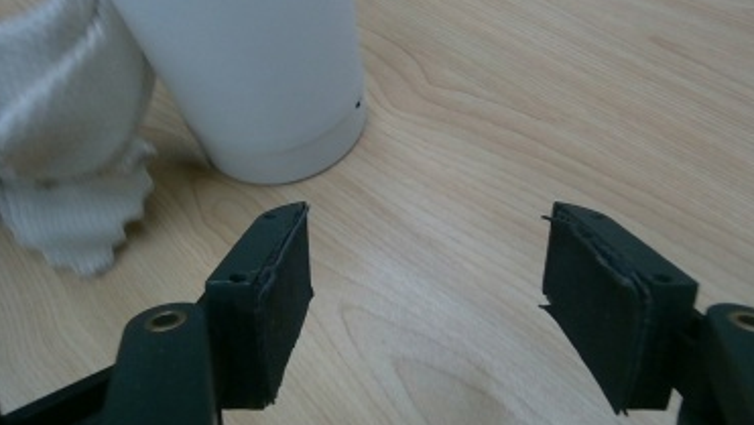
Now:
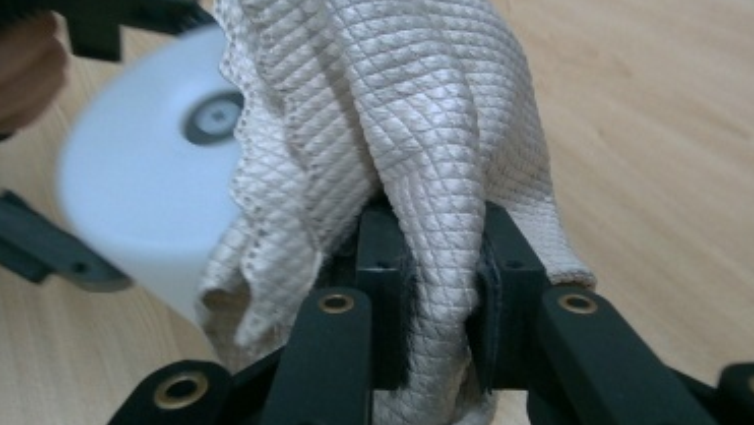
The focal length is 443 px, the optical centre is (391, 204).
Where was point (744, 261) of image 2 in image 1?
[639, 54]
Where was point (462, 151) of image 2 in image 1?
out of view
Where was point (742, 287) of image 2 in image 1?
[639, 70]
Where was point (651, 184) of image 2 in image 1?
[563, 11]
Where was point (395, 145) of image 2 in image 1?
out of view
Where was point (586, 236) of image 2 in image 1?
[514, 51]
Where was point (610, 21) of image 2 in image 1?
out of view
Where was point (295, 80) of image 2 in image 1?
out of view
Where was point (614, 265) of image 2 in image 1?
[540, 67]
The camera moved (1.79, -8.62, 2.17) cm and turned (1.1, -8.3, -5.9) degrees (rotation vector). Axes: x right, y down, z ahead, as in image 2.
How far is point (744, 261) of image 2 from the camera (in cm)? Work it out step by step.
Match in image 1: (639, 54)
Lens distortion: small
Without the rotation = (639, 54) rotated by (-1.1, 8.3, 5.9) degrees = (745, 81)
Disparity in y = 81 - 261 = -180 px
Pixels from centre = 81 - 204 = -123 px
Depth = (focal length * move down - pixels from centre * move ahead) / disparity = (443 * (-8.62) - (-123) * 2.17) / (-180) = (-3818.66 - (-266.91)) / (-180) = -3551.75 / (-180) = 19.7 cm
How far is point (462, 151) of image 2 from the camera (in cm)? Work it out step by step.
Match in image 1: out of view, so can't triangulate
Estimated depth ~ 7.7 cm
